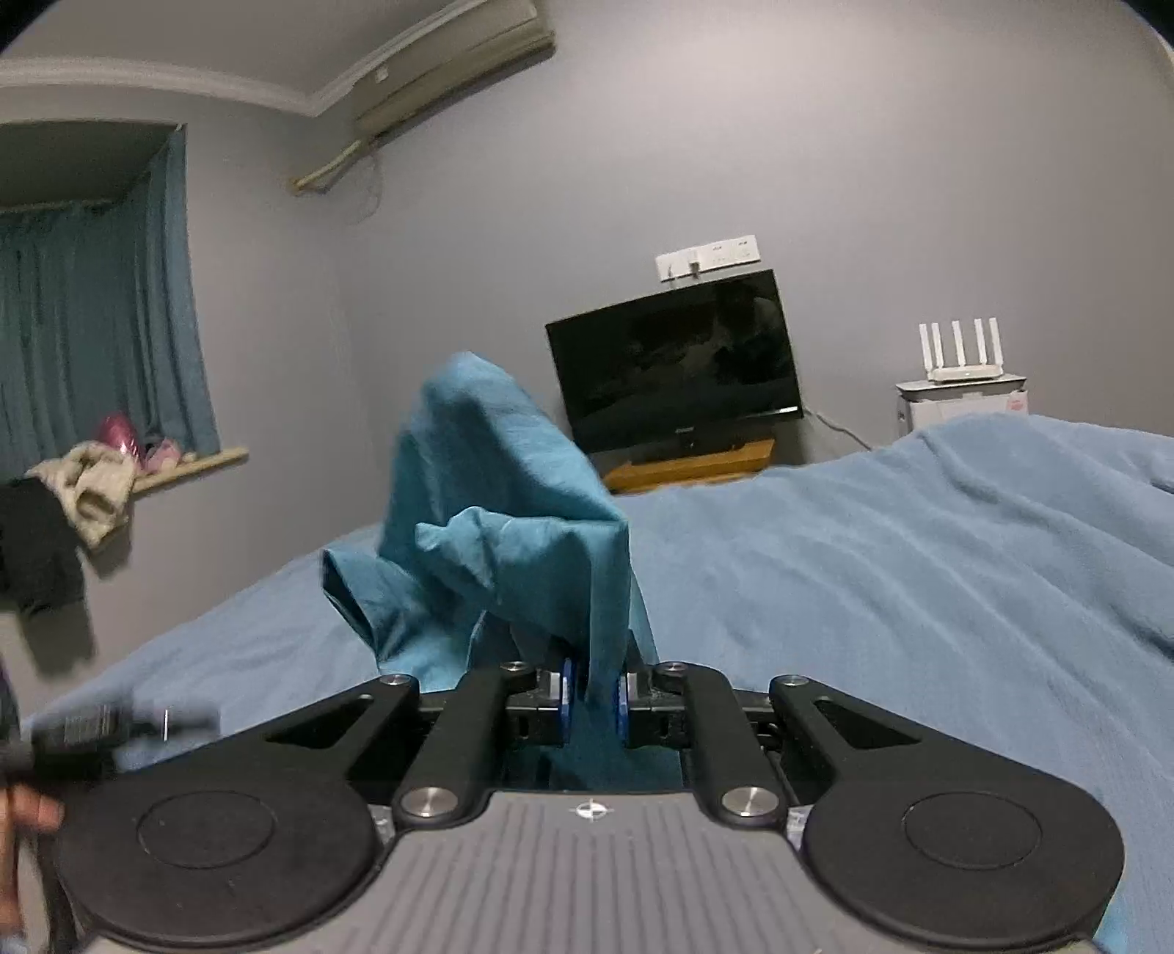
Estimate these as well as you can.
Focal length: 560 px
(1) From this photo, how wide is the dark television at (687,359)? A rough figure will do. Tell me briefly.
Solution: About 0.5 metres across.
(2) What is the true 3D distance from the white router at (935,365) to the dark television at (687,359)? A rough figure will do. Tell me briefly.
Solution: Close to 0.9 metres.
